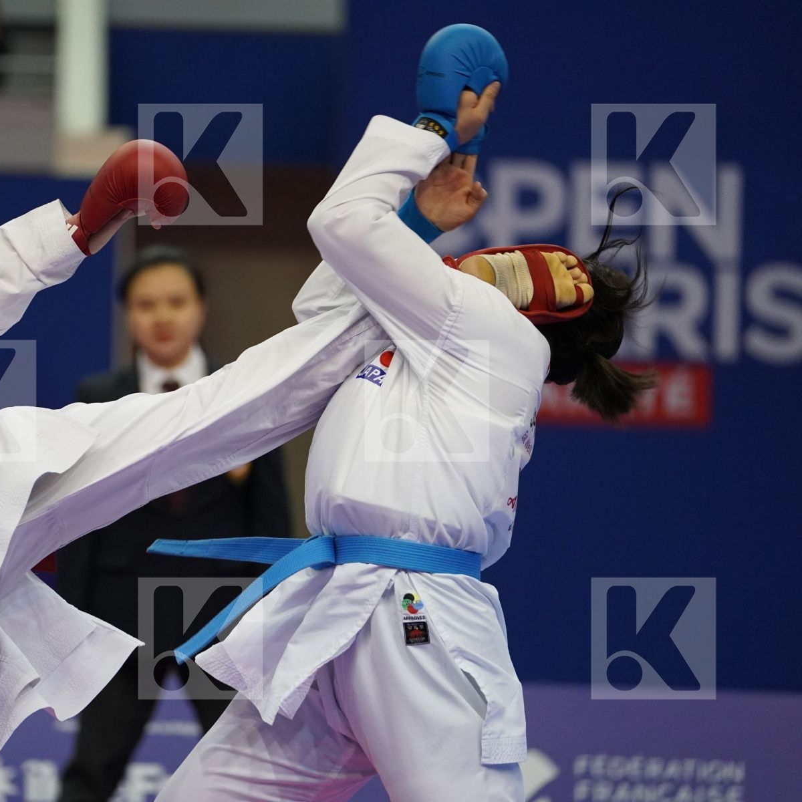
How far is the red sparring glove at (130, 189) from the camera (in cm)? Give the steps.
Edges: (71, 235), (188, 183)
Physical size ≈ 18.7 cm
Apparent size = √((188 − 71)² + (235 − 183)²) = 128 px
Focal length ≈ 5820 px
Depth = focal length × physical size / apparent size = 5820 × 18.7 / 128 = 850.3 cm
